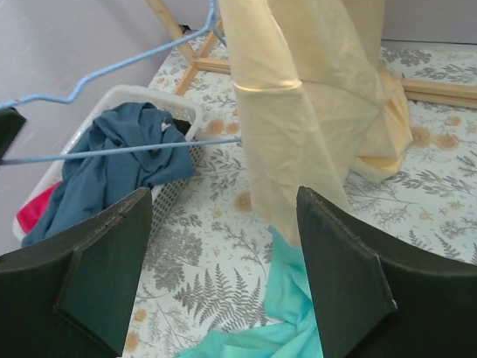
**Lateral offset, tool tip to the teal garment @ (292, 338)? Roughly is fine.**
Right: 3 inches.

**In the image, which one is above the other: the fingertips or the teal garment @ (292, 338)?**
The fingertips.

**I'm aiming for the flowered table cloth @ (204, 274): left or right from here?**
Left.

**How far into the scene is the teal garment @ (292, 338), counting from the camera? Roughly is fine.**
18 inches.

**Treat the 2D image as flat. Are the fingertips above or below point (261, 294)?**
Above.

